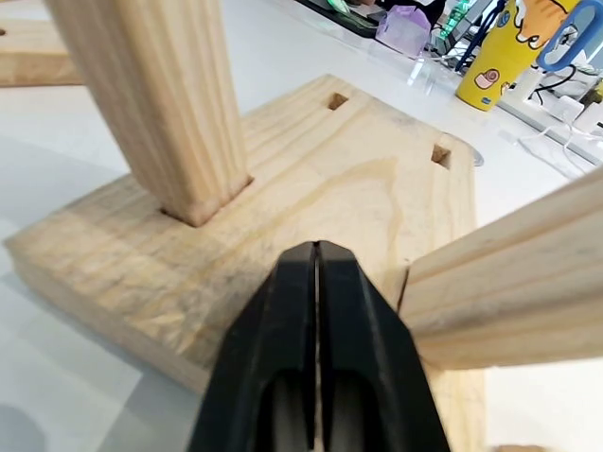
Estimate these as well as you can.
How far away from the viewer does point x=475, y=314 sit? (in centimeters) Roughly is fine.
8
Of the two, point x=566, y=226 and point x=117, y=195, which is closest to the camera?
point x=566, y=226
What is the depth value of point x=455, y=94? (in centimeters) Roughly is fine.
51
